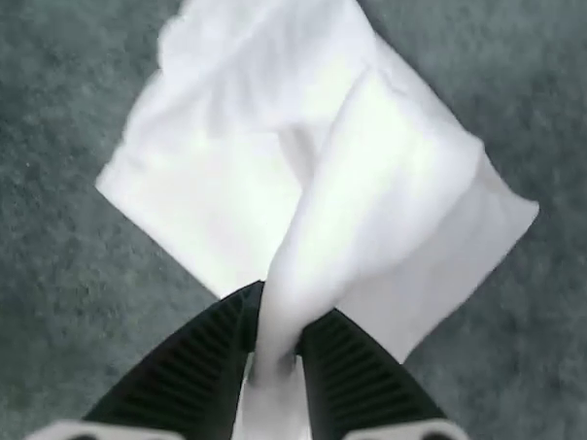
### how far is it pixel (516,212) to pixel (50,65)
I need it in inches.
8.8 in

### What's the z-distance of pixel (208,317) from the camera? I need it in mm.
111 mm

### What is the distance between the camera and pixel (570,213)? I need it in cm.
21.7 cm

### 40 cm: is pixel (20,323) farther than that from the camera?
no

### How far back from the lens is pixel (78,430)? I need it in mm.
72 mm

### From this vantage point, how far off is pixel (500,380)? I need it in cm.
23.9 cm

